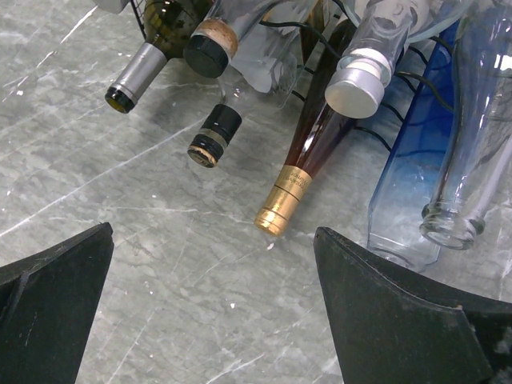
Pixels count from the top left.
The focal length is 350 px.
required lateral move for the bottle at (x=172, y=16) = left
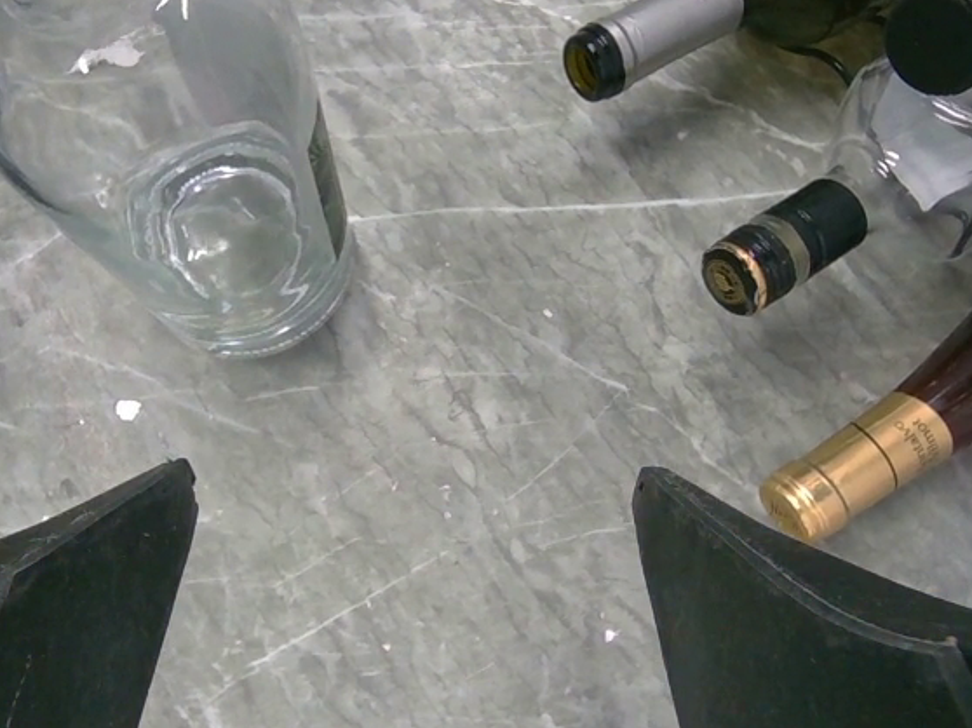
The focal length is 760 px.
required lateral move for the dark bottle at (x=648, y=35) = right
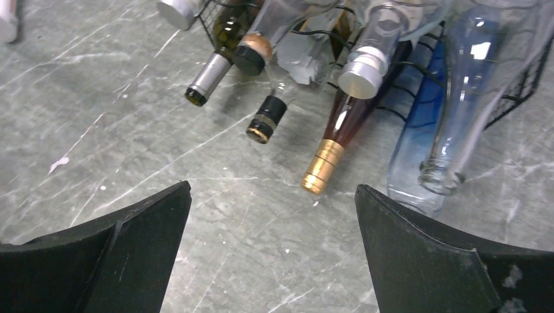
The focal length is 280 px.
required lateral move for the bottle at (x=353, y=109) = right
